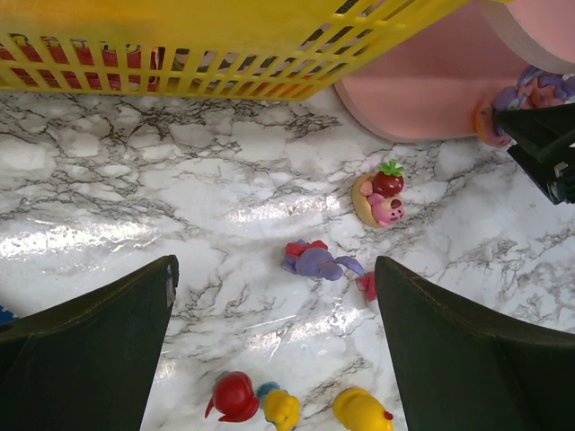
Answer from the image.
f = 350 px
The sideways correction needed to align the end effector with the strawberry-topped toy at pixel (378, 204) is 100 millimetres to the right.
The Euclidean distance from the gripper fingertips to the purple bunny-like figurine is 171 millimetres.
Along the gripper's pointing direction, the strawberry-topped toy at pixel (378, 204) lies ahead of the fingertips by 168 millimetres.
